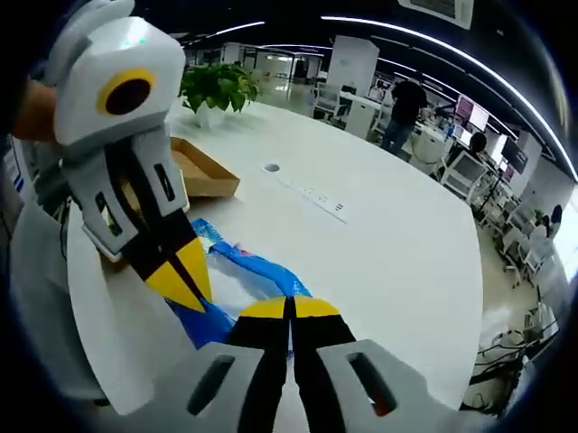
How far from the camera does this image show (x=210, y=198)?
15.37 inches

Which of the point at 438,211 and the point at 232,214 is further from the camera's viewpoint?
the point at 438,211

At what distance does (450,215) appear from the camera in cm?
49.6

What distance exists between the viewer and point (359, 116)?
258.6 cm

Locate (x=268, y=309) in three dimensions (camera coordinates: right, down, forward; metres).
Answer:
(-0.011, 0.050, 0.089)

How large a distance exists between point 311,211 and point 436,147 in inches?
107.11

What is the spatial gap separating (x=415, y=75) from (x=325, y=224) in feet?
20.821

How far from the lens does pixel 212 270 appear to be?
14.4 cm

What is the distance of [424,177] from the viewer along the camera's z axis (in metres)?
0.681

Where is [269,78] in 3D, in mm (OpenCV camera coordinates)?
(-634, -4268, 4879)

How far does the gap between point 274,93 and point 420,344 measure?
19.629 ft

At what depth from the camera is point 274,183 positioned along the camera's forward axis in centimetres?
45.8

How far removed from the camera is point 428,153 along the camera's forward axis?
209.6 centimetres

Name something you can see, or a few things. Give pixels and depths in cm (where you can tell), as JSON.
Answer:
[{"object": "potted green plant", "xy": [216, 85], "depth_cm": 55.6}, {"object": "power strip", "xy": [316, 197], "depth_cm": 44.4}, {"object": "brown cardboard shoe box", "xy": [203, 171], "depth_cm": 43.7}, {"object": "round cable port", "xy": [271, 168]}]

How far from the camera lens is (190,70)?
1.638 ft

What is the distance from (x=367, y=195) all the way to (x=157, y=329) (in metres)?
0.541

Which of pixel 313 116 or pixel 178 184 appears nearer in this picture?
pixel 178 184

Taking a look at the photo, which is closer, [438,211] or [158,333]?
[158,333]
